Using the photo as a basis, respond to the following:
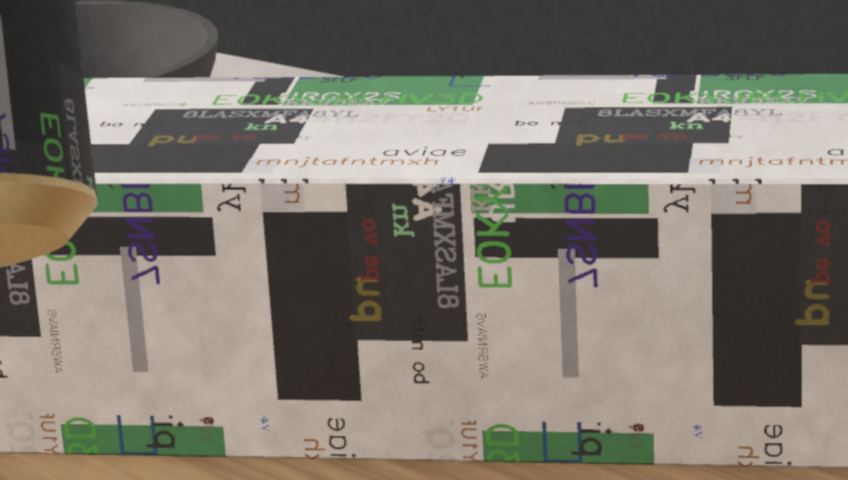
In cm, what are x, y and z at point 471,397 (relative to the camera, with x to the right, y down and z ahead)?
(1.0, 3.2, 51.6)

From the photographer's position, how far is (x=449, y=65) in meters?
2.816

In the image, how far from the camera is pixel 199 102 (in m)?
0.553

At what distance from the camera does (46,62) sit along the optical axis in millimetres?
297

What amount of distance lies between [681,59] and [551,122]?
7.498 ft

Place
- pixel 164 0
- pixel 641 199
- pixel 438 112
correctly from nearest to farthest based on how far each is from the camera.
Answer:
pixel 641 199 → pixel 438 112 → pixel 164 0

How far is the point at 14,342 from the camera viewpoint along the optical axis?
0.526 m

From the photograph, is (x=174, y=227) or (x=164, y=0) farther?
(x=164, y=0)

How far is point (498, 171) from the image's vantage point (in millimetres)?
501

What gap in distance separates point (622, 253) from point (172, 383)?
0.326ft

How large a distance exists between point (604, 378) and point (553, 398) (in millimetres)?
12

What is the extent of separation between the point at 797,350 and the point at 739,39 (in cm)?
237.8

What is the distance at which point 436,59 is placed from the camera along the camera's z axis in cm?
283.9

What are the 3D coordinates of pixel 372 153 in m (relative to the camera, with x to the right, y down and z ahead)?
(-0.011, -0.018, 0.515)

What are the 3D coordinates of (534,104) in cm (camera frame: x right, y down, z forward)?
(2.4, -2.9, 53.9)

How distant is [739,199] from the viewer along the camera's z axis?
1.611 ft

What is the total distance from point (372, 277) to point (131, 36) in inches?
9.88

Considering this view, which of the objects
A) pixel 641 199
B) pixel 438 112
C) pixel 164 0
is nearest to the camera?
pixel 641 199

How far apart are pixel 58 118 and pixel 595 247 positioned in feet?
0.711

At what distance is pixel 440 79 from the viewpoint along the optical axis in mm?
559

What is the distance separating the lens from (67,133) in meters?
0.299
